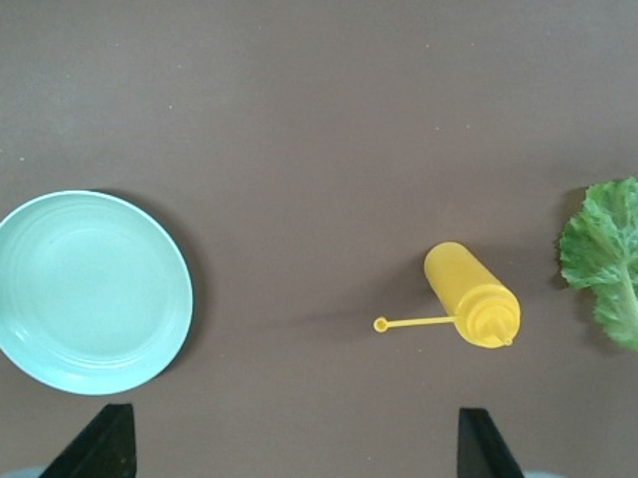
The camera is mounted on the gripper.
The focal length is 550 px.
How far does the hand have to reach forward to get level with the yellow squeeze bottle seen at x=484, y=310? 21.9 cm
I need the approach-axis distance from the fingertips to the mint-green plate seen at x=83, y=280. 36.2 cm
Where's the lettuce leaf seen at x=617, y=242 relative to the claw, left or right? Right
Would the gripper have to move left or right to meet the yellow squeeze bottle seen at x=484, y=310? Right
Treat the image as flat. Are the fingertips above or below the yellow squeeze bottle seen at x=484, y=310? Below
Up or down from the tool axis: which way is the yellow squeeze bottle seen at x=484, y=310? Down
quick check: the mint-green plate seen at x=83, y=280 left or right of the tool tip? Left
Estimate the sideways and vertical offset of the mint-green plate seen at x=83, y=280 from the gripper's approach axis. 23.0 cm left, 4.1 cm down
